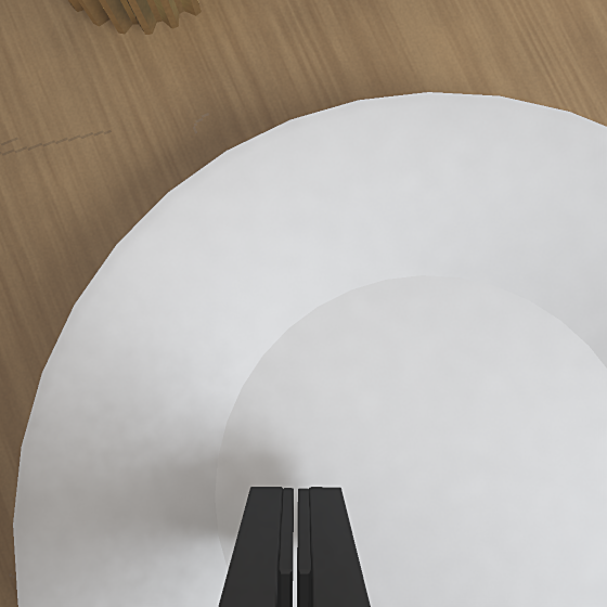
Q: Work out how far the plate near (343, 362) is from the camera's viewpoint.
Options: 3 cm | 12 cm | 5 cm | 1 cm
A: 12 cm
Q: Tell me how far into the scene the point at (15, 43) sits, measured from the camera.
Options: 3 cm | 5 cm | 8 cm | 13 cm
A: 13 cm
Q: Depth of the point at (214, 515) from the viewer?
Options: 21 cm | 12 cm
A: 12 cm
